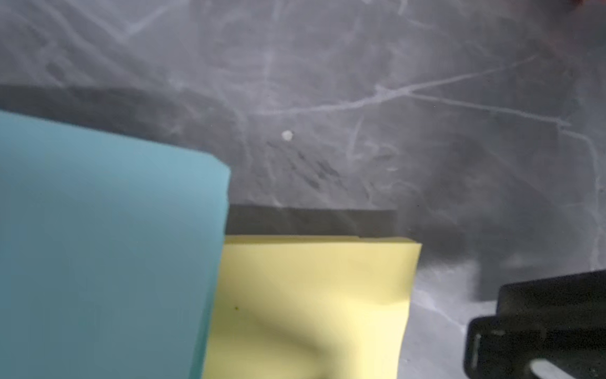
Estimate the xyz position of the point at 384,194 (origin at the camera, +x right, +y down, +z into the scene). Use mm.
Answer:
(27, 2, 115)

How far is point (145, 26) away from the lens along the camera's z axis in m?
0.093

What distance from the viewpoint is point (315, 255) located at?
0.097 m

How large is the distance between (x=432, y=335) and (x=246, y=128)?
0.300ft

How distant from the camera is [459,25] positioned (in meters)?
0.130

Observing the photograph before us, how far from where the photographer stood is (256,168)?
0.330ft

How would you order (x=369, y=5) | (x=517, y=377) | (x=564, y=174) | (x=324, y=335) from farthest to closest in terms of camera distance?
(x=564, y=174) > (x=369, y=5) > (x=324, y=335) > (x=517, y=377)

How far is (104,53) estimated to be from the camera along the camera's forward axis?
89 millimetres

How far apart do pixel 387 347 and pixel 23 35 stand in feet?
0.392

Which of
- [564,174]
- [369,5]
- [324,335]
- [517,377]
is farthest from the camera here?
[564,174]

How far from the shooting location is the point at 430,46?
0.125m

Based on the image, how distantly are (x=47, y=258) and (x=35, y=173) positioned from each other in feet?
0.056

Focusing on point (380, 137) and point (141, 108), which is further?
point (380, 137)

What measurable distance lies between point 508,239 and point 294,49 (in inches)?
4.11

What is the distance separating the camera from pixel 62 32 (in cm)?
8.7

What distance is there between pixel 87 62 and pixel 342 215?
0.244 feet

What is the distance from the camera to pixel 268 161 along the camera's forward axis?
4.01 inches

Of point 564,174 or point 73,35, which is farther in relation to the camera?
point 564,174

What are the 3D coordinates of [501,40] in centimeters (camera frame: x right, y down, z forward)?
(7.5, -5.1, 13.8)

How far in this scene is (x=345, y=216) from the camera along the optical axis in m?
0.109

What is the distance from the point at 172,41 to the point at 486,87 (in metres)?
0.107

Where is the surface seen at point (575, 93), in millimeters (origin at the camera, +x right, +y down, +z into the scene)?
(117, -37, 154)
